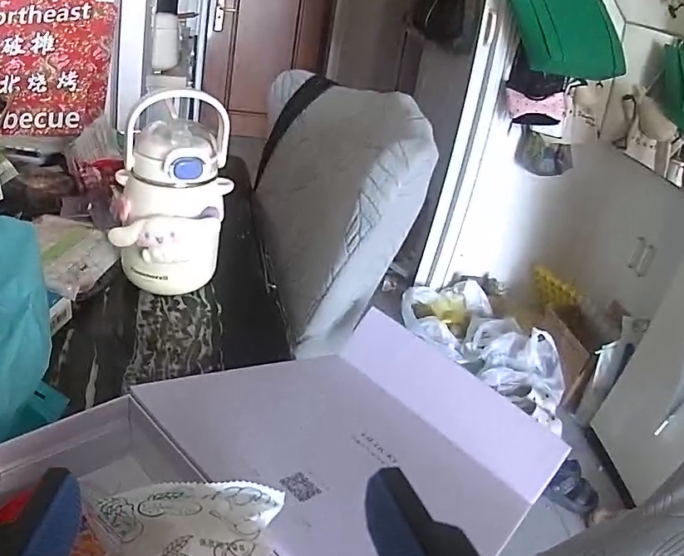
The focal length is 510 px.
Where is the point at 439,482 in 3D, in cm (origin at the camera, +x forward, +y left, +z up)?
(33.8, -7.4, -14.0)

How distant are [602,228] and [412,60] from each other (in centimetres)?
131.1

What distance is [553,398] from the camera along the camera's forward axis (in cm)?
170.2

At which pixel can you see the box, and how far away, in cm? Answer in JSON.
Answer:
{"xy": [361, 428], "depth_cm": 35.9}

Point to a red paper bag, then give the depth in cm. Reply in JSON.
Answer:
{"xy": [45, 62], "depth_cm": 66.8}

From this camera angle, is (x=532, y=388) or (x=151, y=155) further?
(x=532, y=388)

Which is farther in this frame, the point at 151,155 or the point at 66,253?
the point at 66,253

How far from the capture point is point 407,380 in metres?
0.439

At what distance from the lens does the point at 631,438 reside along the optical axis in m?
1.411

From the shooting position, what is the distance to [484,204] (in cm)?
194.8

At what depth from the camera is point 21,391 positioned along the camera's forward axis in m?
0.254

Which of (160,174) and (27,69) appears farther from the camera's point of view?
(27,69)

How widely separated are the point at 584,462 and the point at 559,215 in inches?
40.45

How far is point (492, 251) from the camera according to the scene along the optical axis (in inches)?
82.42

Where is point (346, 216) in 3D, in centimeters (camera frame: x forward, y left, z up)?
(47.2, -0.5, 5.7)

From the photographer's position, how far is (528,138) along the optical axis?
179.0cm

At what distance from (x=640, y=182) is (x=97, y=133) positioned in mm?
1949

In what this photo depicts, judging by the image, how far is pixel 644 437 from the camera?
1.351 m

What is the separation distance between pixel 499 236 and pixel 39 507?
83.20 inches
